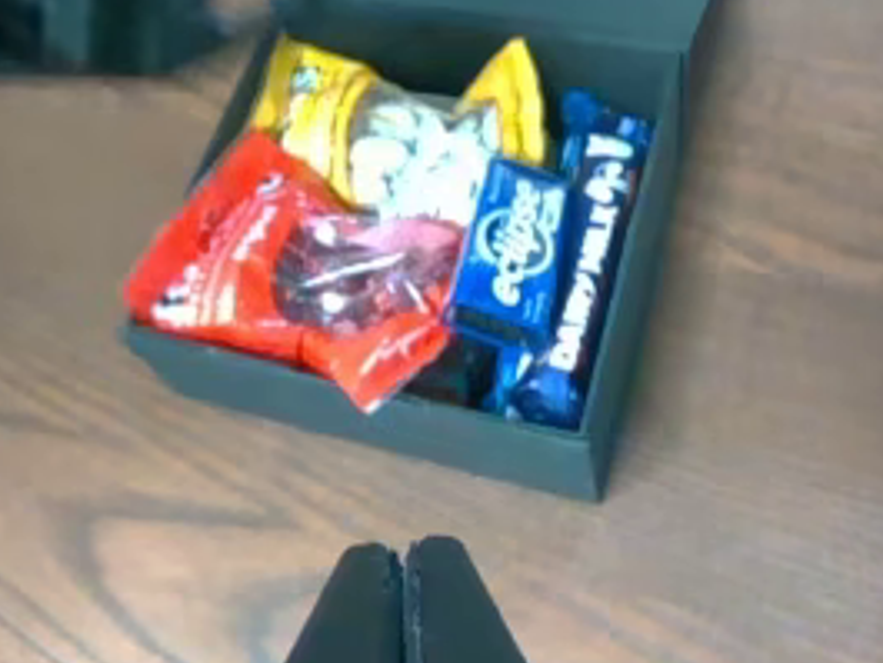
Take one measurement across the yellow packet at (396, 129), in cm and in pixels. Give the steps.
Physical span: about 13.8 cm
Endpoints: (254, 128), (544, 132)
Apparent span = sqrt((544 - 254)^2 + (132 - 128)^2) = 290 px
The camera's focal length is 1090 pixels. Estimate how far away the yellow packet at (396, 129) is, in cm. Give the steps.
Depth = focal length * physical span / apparent span = 1090 * 13.8 / 290 = 51.9 cm
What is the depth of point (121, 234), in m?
0.57
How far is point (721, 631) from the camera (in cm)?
41.6
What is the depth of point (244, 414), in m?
0.51
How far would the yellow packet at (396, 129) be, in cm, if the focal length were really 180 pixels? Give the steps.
Depth = focal length * physical span / apparent span = 180 * 13.8 / 290 = 8.6 cm
